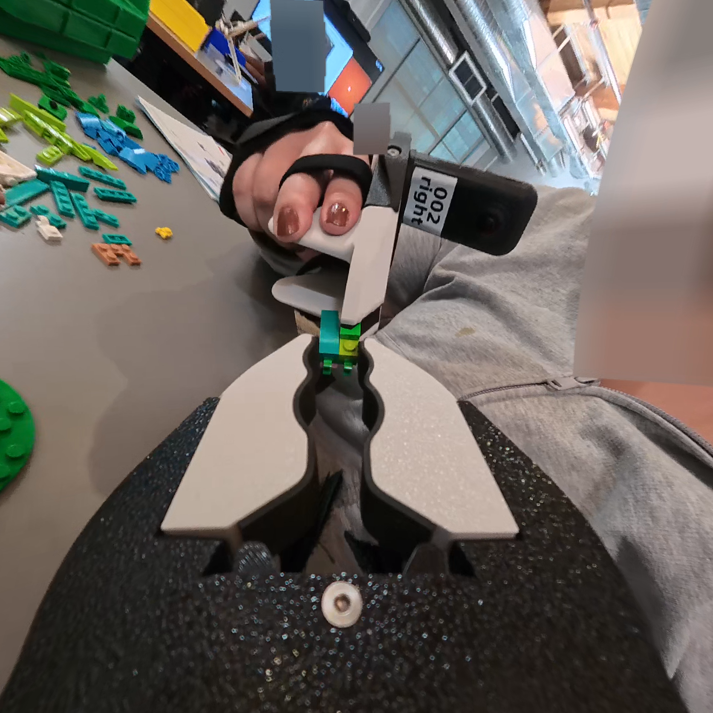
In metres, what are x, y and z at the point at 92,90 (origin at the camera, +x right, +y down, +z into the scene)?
(-0.288, -0.287, 0.365)

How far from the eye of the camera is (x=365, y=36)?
15.395ft

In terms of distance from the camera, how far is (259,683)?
4.0 centimetres

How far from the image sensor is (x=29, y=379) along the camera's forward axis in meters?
0.13

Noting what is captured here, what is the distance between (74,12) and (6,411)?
442 mm

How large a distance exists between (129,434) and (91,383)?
0.03m

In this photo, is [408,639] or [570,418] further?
[570,418]

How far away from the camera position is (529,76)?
459.8 centimetres

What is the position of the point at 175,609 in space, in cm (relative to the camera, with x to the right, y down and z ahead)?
(-2.6, 3.6, 4.6)

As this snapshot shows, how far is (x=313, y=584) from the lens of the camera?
5.0 centimetres

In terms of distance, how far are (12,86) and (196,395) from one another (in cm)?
30.7

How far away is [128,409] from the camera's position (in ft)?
0.51

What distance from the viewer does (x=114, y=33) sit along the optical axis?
0.40 m

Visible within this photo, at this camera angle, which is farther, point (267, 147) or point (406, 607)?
point (267, 147)

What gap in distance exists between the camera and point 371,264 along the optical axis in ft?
0.46

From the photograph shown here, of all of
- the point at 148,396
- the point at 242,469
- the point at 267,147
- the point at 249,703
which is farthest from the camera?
the point at 267,147

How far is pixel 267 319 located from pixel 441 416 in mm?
241

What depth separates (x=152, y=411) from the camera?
162 millimetres

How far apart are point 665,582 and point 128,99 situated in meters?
0.65

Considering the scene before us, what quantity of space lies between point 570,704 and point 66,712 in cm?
5.9

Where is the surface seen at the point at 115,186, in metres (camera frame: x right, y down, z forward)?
(-0.195, -0.136, 0.270)

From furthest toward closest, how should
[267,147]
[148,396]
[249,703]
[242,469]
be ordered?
[267,147]
[148,396]
[242,469]
[249,703]
